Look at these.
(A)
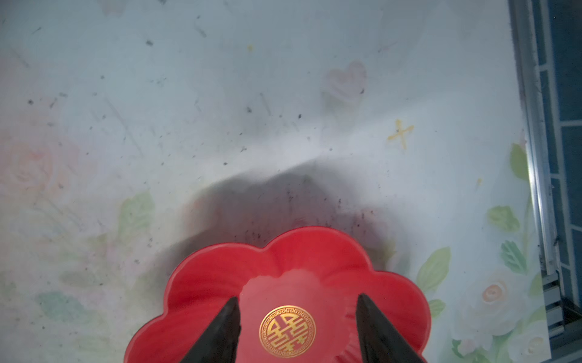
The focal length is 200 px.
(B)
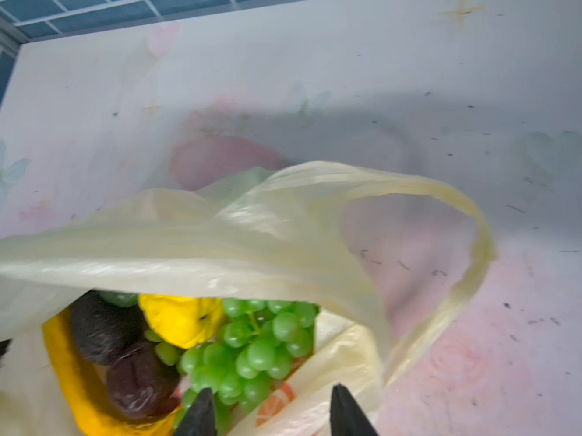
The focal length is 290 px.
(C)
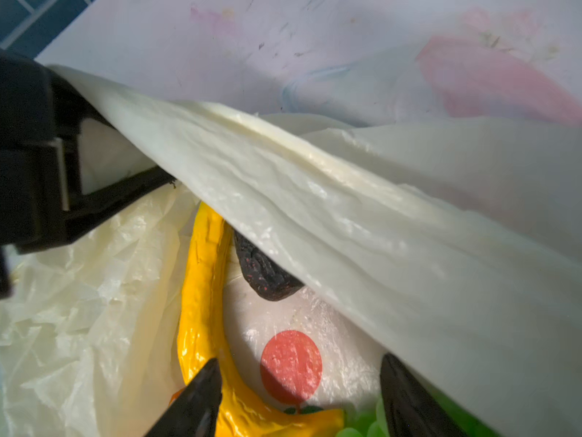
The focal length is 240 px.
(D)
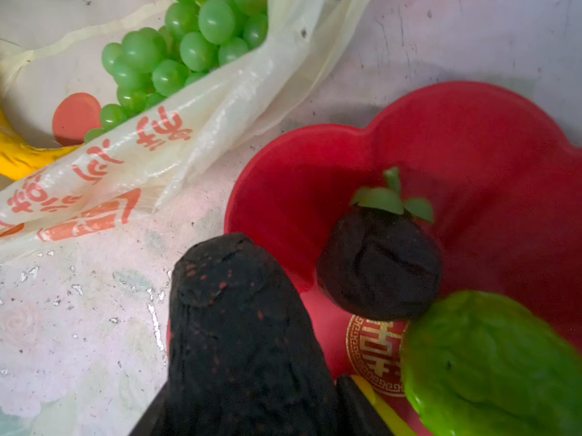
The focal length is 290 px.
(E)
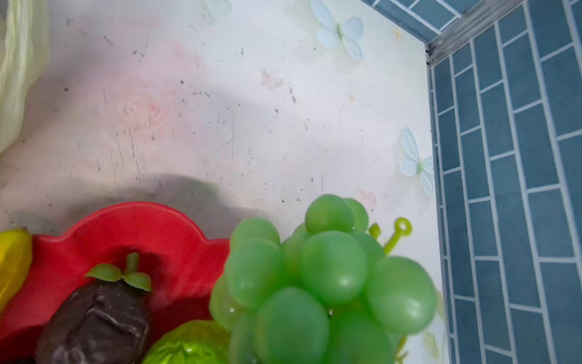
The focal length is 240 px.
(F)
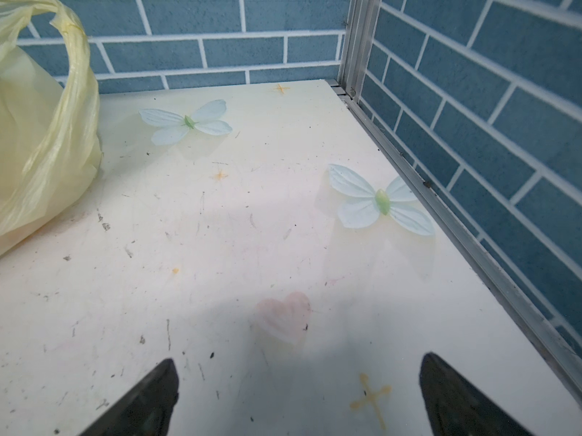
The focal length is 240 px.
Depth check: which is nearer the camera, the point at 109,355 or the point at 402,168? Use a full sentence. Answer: Of the two, the point at 109,355 and the point at 402,168, the one nearest the camera is the point at 109,355.
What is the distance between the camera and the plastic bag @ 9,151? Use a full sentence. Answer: The depth of the plastic bag @ 9,151 is 16.5 centimetres.
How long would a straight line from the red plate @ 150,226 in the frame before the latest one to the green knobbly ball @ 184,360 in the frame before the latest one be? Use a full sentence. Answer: A straight line from the red plate @ 150,226 in the frame before the latest one to the green knobbly ball @ 184,360 in the frame before the latest one would be 9.0 centimetres long.
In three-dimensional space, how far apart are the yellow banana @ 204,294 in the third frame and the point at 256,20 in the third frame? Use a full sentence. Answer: The distance of the yellow banana @ 204,294 in the third frame from the point at 256,20 in the third frame is about 27.4 centimetres.
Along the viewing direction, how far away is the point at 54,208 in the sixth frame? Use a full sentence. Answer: Along the camera's viewing axis, the point at 54,208 in the sixth frame is 18.9 centimetres out.
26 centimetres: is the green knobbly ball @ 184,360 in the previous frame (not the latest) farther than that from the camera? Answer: No.
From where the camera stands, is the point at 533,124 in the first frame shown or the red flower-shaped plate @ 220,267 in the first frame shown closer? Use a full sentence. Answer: Looking at the point at 533,124 in the first frame shown and the red flower-shaped plate @ 220,267 in the first frame shown, the camera sits closer to the red flower-shaped plate @ 220,267 in the first frame shown.
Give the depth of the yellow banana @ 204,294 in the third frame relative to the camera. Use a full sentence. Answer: Measured from the camera, the yellow banana @ 204,294 in the third frame is 16.4 centimetres away.
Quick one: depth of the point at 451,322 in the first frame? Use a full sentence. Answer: The camera sees the point at 451,322 in the first frame at a depth of 23.3 centimetres.
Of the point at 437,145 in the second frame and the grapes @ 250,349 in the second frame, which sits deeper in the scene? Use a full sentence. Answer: Of the two, the point at 437,145 in the second frame and the grapes @ 250,349 in the second frame, the farther is the point at 437,145 in the second frame.
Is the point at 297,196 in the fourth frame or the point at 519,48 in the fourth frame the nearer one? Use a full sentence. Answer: Comparing the point at 297,196 in the fourth frame with the point at 519,48 in the fourth frame, the nearer to the camera is the point at 297,196 in the fourth frame.
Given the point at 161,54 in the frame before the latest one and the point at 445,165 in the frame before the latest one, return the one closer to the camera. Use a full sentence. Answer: Between the point at 161,54 in the frame before the latest one and the point at 445,165 in the frame before the latest one, the lens is nearest to the point at 161,54 in the frame before the latest one.
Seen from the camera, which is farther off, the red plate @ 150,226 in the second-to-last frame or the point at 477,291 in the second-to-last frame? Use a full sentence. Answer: Of the red plate @ 150,226 in the second-to-last frame and the point at 477,291 in the second-to-last frame, the one sitting further away is the point at 477,291 in the second-to-last frame.
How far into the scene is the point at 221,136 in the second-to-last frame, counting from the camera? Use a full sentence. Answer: The estimated depth of the point at 221,136 in the second-to-last frame from the camera is 26.0 centimetres.
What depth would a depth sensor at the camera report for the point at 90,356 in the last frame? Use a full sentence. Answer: As far as I can tell, the point at 90,356 in the last frame is 14.4 centimetres from the camera.
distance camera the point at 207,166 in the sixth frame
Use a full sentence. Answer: From where the picture was taken, the point at 207,166 in the sixth frame is about 25.9 centimetres away.
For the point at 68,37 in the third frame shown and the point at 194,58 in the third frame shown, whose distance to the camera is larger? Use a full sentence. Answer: Ranking the point at 68,37 in the third frame shown and the point at 194,58 in the third frame shown by depth, the farther comes out as the point at 68,37 in the third frame shown.
